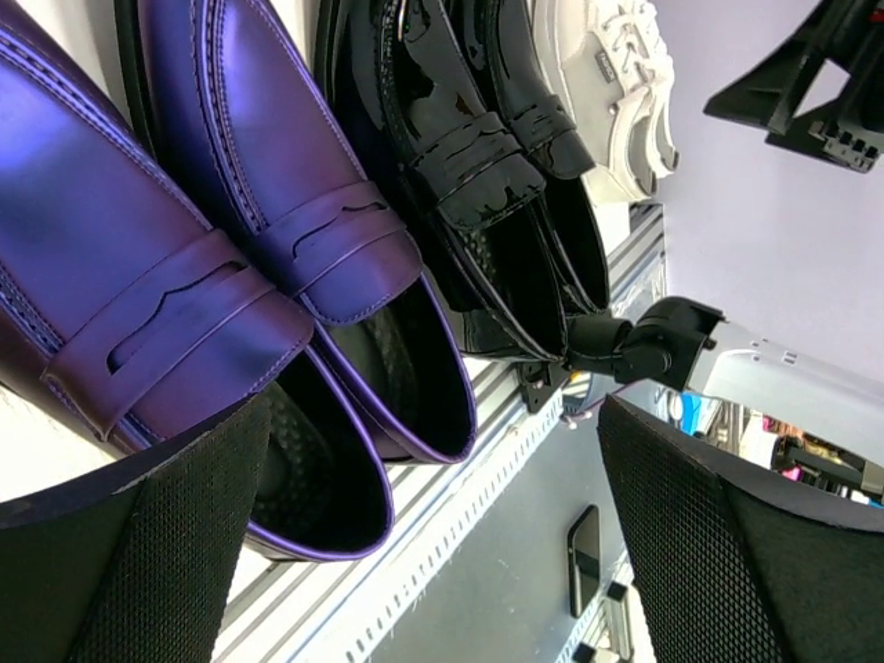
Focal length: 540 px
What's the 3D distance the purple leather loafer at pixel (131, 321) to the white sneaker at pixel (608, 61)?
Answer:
Roughly 45cm
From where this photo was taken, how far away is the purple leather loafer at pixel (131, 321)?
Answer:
Roughly 19cm
